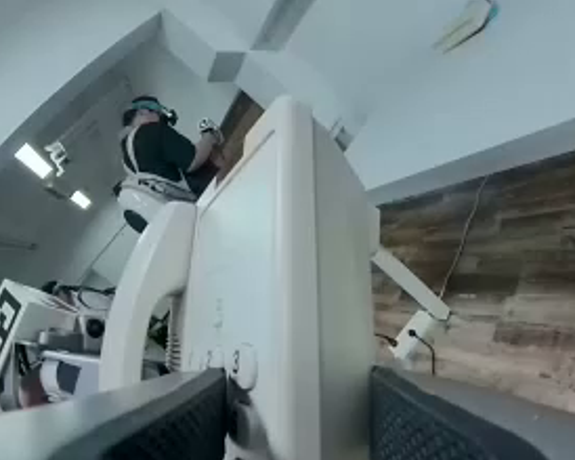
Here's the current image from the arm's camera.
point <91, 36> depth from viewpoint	1.4 metres
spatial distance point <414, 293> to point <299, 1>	1.4 metres
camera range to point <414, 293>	1.1 metres
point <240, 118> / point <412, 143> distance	2.3 metres
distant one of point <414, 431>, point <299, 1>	Point <299, 1>
